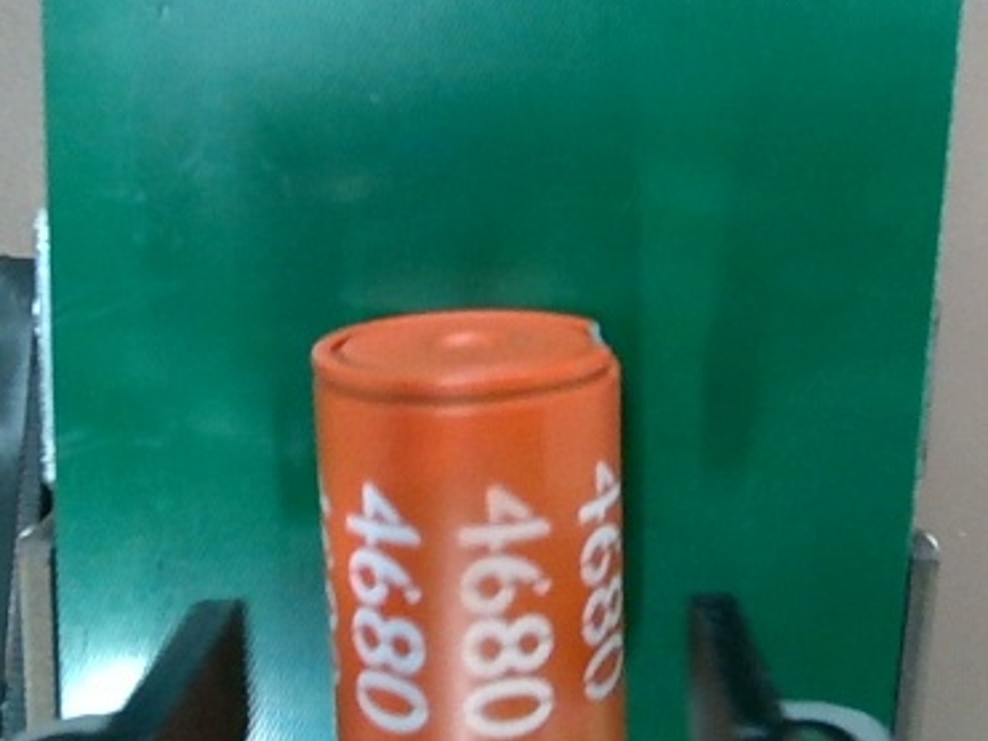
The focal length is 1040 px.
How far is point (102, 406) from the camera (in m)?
0.17
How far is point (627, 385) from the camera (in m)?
0.17
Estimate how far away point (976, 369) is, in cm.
25.4
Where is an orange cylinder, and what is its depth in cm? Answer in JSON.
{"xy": [467, 590], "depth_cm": 13.7}
